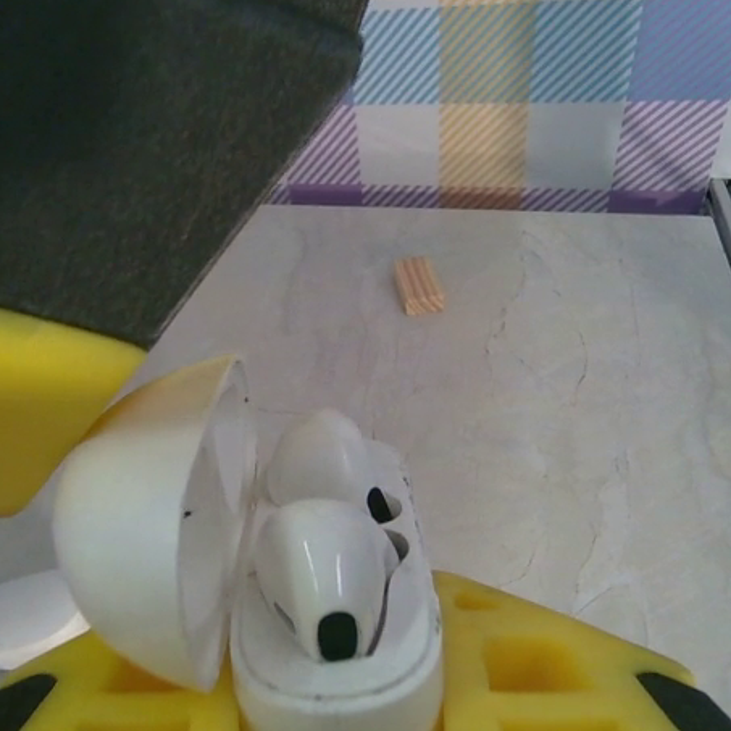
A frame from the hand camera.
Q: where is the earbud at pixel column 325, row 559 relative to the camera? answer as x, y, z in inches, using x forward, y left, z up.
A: [2.2, 0.0, -0.7]
